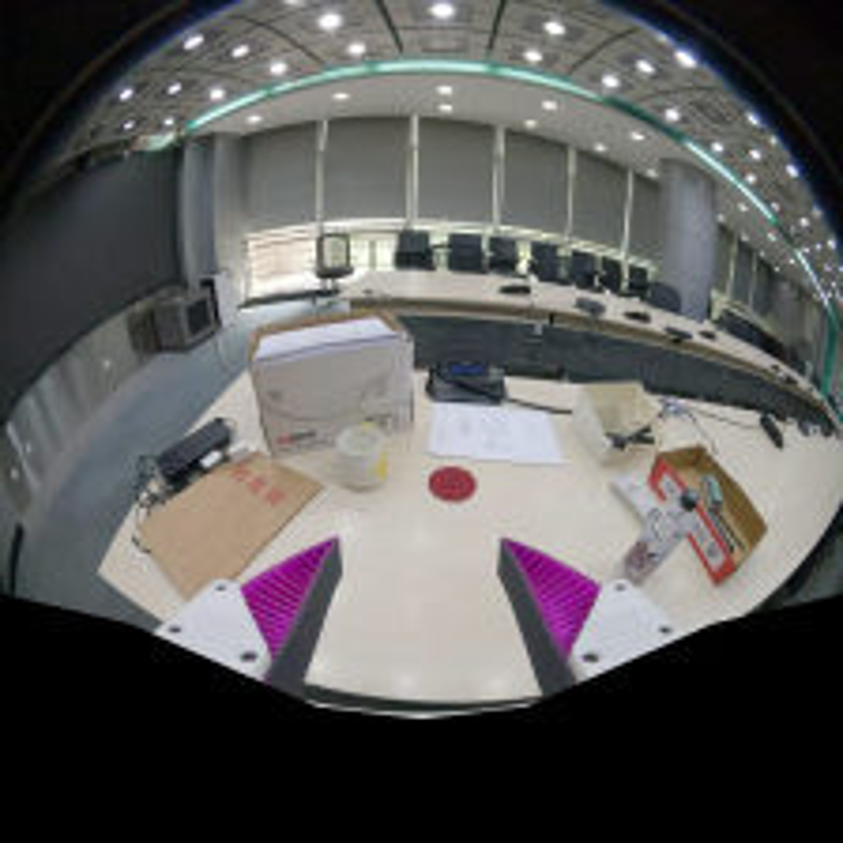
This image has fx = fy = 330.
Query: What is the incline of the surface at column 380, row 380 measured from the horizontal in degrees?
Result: 88
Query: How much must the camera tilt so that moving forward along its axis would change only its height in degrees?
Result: 55
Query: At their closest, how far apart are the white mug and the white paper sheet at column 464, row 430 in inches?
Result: 4.7
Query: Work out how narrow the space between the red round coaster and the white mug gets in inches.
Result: 3.3
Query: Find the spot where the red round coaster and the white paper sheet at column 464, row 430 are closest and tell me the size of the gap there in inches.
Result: 1.8
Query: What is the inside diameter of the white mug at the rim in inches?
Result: 2.8
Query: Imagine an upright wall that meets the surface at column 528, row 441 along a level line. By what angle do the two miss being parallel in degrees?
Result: 88
